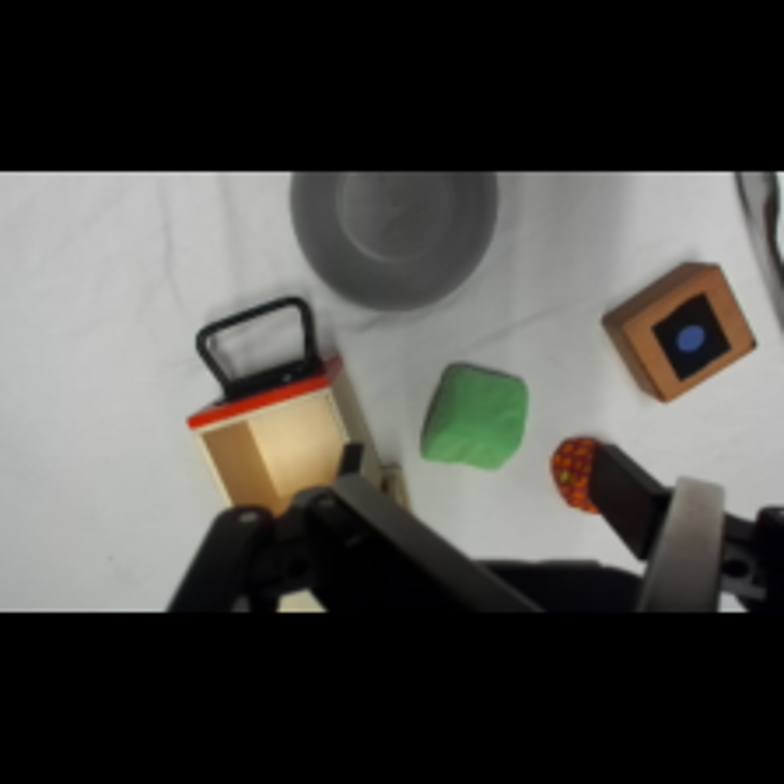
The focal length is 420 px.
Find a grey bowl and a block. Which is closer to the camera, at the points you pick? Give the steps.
Grey bowl: pixel (386, 239), depth: about 30.8 cm
Block: pixel (687, 327), depth: about 35.7 cm
Compare the depths: 30.8 < 35.7
Answer: grey bowl
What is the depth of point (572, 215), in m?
0.36
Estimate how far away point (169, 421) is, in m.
0.42
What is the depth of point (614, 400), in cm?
41.7
